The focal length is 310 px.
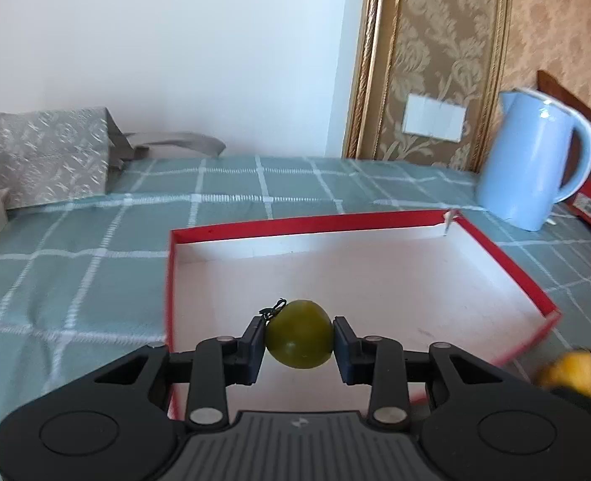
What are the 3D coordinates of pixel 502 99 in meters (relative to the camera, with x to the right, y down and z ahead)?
(0.361, -0.249, 0.418)

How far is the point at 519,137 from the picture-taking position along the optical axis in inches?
15.78

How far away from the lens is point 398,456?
0.045 metres

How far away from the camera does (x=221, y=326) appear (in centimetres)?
21.5

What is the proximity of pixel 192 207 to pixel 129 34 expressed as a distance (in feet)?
1.544

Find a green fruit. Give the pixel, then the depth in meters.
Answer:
(299,333), 0.131 meters

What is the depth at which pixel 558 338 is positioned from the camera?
0.741 feet

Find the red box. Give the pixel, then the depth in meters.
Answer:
[507, 259], 0.273 meters

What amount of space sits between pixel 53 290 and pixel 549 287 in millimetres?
549

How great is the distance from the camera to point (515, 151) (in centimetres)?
41.1

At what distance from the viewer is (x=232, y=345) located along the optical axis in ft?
0.330

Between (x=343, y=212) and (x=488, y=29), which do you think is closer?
(x=343, y=212)

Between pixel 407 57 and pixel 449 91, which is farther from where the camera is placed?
pixel 449 91

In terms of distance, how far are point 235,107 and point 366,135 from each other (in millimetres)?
289

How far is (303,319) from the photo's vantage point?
134 millimetres

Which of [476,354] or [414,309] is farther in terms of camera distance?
[414,309]

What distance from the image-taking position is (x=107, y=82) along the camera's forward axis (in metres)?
0.526

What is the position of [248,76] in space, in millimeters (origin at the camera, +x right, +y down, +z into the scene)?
(-101, -351, 603)

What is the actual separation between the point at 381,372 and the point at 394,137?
25.90 inches
